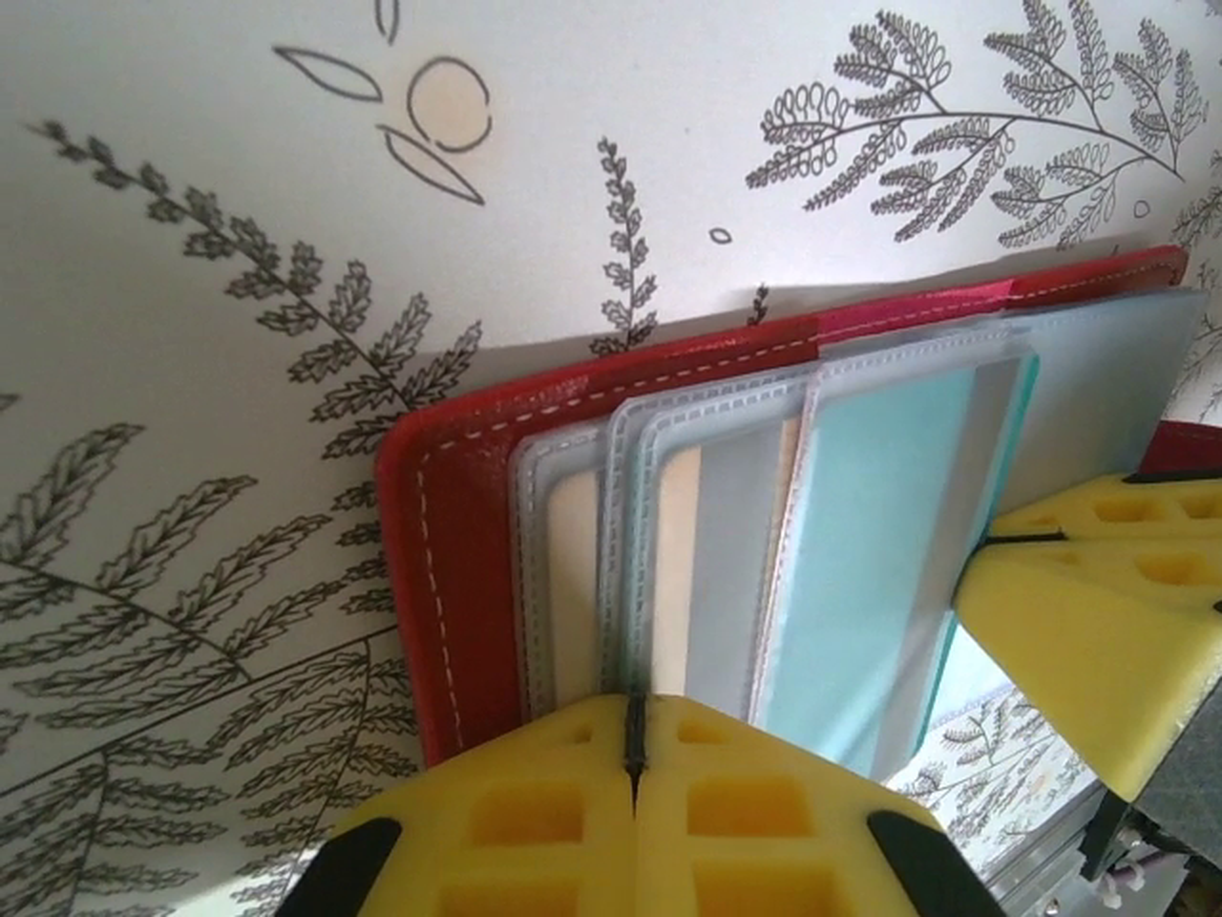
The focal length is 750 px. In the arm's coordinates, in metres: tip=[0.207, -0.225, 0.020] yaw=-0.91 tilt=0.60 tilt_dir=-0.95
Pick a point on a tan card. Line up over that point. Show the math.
Tan card: pixel (673, 535)
Where the gripper would land: (586, 682)
Error right in the picture ≈ 0.007 m
Error up in the picture ≈ 0.026 m
Picture right, in the arm's axes = (cos(yaw), sin(yaw)) = (cos(-0.91), sin(-0.91)) = (0.614, -0.790)
Picture up, in the arm's axes = (-sin(yaw), cos(yaw)) = (0.790, 0.614)
Move = error right * picture right + error up * picture up = 0.007 * (0.614, -0.790) + 0.026 * (0.790, 0.614) = (0.025, 0.010) m
New position = tip + move = (0.207, -0.225) + (0.025, 0.010) = (0.232, -0.215) m
Distance to move = sqrt(0.025^2 + 0.010^2) = 0.027 m
Lined up already (within 0.02 m)? 0.027 >= 0.02, so no
